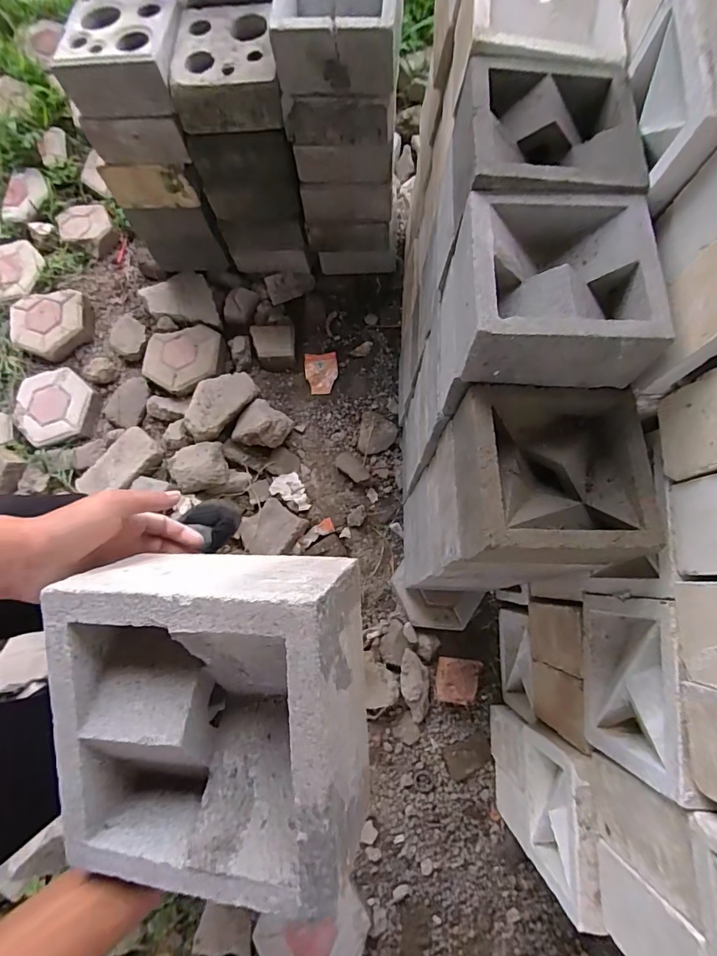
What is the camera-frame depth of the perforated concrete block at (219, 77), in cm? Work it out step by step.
Edges: (226, 6), (226, 133)
Actual span parallel to the image plane ≈ 24.4 cm
Apparent span = 133 - 6 = 127 px
Focal length ≈ 450 px
Depth = focal length * actual span / apparent span = 450 * 24.4 / 127 = 86.5 cm
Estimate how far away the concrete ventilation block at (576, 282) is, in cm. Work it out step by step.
Edges: (448, 299), (668, 299)
Actual span parallel to the image plane ≈ 25.4 cm
Apparent span = 668 - 448 = 220 px
Depth = focal length * actual span / apparent span = 450 * 25.4 / 220 = 52.0 cm
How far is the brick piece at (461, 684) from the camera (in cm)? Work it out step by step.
Edges: (458, 658), (458, 706)
Actual span parallel to the image plane ≈ 10.8 cm
Apparent span = 706 - 658 = 48 px
Depth = focal length * actual span / apparent span = 450 * 10.8 / 48 = 101.2 cm
